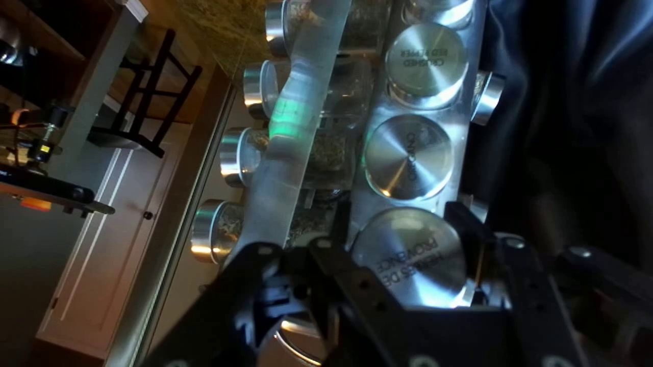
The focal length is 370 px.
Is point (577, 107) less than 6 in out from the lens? no
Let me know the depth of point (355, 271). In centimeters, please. approx. 10.2 cm
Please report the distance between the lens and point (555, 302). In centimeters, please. approx. 8.9 cm
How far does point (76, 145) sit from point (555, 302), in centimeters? approx. 223.8 cm
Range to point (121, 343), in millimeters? approx. 766 mm
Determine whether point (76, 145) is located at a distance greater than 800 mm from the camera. yes
